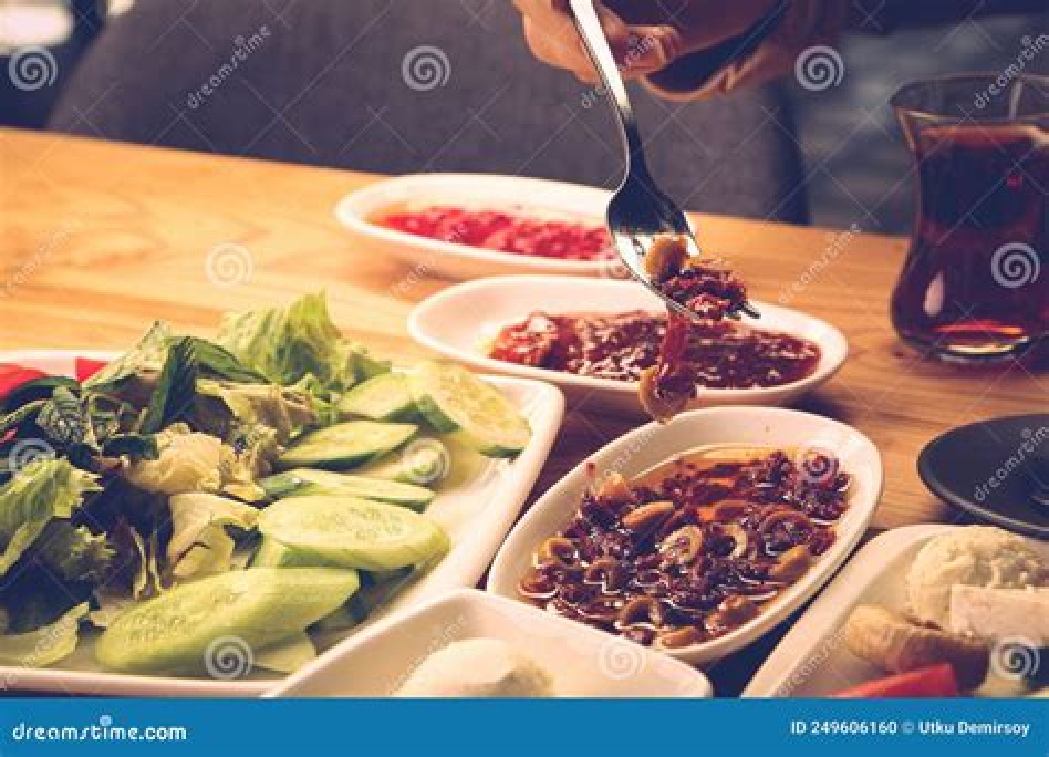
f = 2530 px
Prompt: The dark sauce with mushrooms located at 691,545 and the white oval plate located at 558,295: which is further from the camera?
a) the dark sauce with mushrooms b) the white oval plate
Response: b)

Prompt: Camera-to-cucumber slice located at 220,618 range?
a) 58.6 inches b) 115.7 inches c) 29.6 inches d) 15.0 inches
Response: c)

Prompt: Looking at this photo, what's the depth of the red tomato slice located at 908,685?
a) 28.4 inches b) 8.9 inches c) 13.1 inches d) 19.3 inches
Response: a)

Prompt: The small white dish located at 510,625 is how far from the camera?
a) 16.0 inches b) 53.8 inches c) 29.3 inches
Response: c)

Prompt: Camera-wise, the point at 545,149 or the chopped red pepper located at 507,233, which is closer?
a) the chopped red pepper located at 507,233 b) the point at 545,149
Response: a)

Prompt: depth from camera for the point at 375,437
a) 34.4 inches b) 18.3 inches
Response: a)

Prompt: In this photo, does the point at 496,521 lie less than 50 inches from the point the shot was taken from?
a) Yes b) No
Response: a)

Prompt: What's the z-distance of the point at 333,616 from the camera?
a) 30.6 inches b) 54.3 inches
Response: a)

